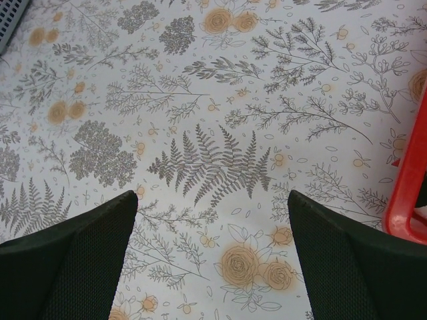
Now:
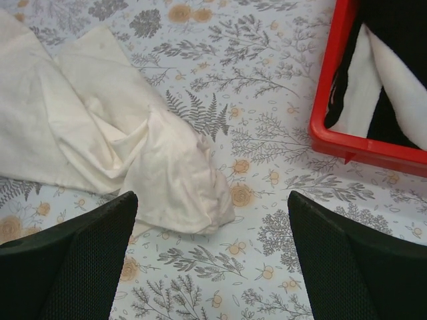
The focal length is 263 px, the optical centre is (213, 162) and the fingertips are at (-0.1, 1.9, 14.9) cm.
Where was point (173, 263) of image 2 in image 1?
out of view
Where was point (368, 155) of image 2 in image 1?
out of view
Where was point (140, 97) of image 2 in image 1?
[167, 133]
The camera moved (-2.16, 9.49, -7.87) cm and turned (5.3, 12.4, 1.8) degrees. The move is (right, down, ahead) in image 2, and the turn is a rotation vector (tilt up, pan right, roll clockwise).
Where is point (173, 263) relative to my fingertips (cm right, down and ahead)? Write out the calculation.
Match in image 1: out of view, so can't triangulate
Estimated depth ~ 32.5 cm
Right of the camera ~ -5.1 cm
Down from the camera ~ 12.5 cm
Offset = (right, down, depth) - fingertips = (-5.1, 12.5, 32.5) - (-0.1, 1.9, 14.9) = (-5.0, 10.6, 17.6) cm
Between the fingers? no
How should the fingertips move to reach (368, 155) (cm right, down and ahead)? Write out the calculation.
Match in image 1: out of view, so can't triangulate
Estimated depth ~ 26.6 cm
Right of the camera ~ 15.8 cm
Down from the camera ~ -0.8 cm
Offset = (right, down, depth) - fingertips = (15.8, -0.8, 26.6) - (-0.1, 1.9, 14.9) = (15.9, -2.7, 11.7) cm
Between the fingers? no
